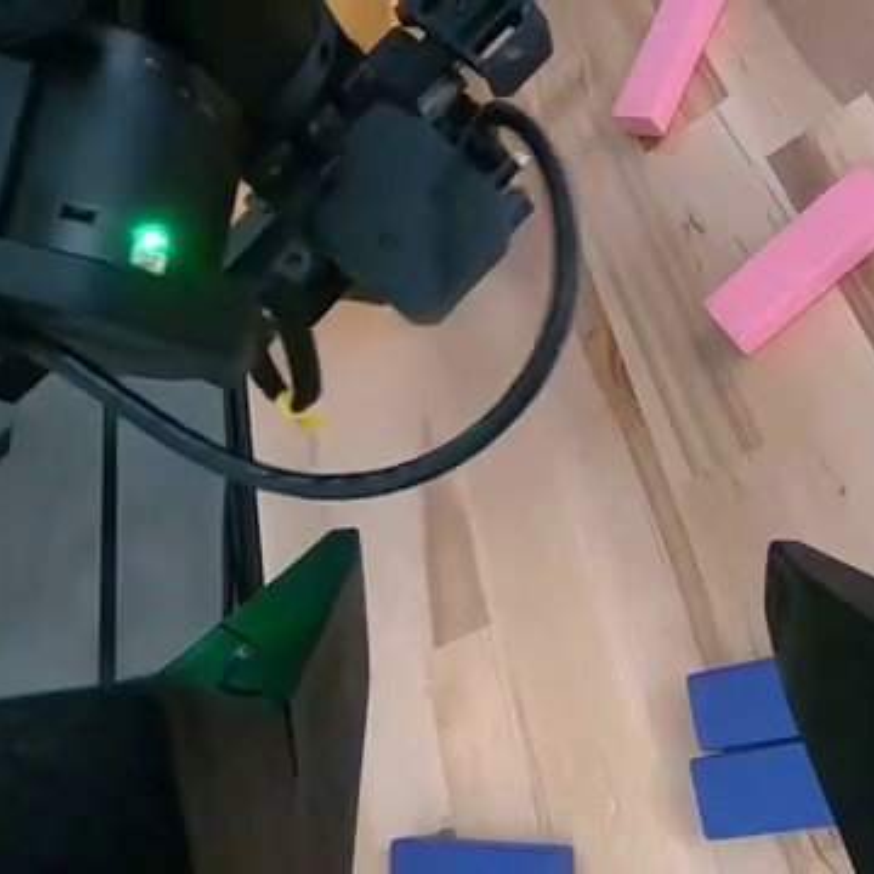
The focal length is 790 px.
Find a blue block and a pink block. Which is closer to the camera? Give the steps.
Blue block: pixel (741, 714), depth ~ 25.2 cm
Pink block: pixel (855, 217), depth ~ 28.0 cm
Depths: 25.2 < 28.0
Closer to the camera: blue block
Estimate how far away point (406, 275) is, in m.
0.244
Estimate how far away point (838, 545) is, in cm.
26.4
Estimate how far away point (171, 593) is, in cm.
189.6
